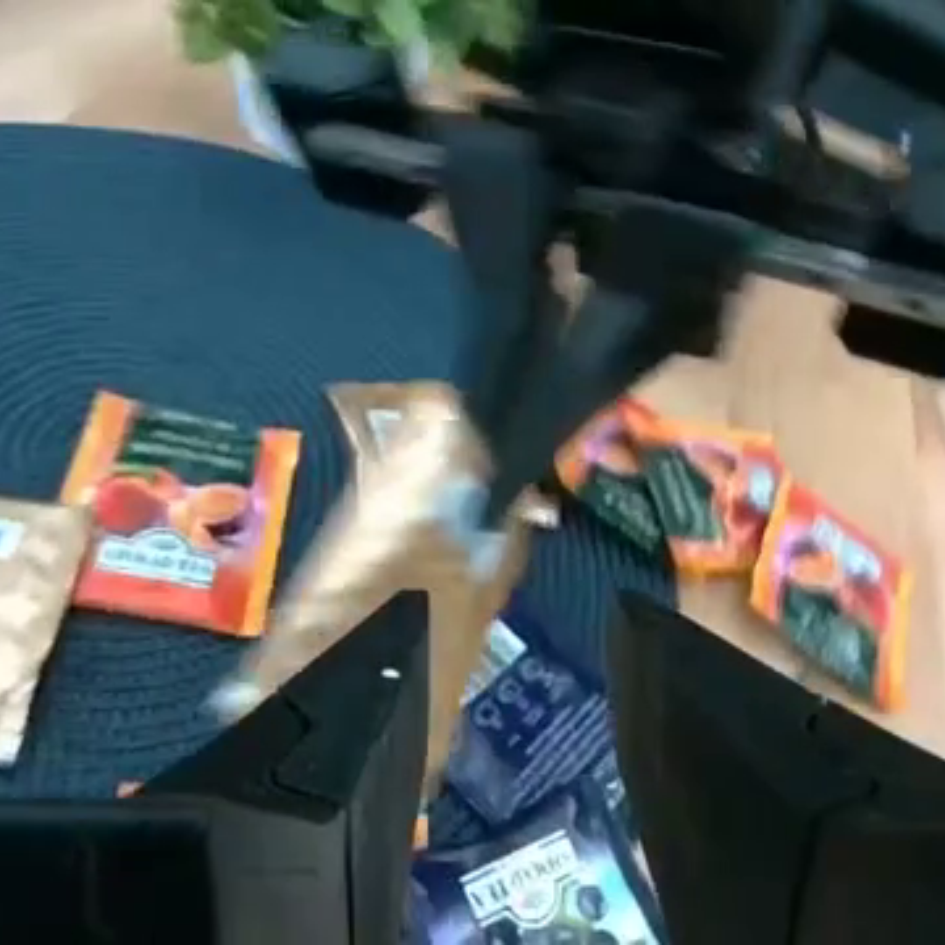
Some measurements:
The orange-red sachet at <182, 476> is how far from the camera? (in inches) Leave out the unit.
10.6
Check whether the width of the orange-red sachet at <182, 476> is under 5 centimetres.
no
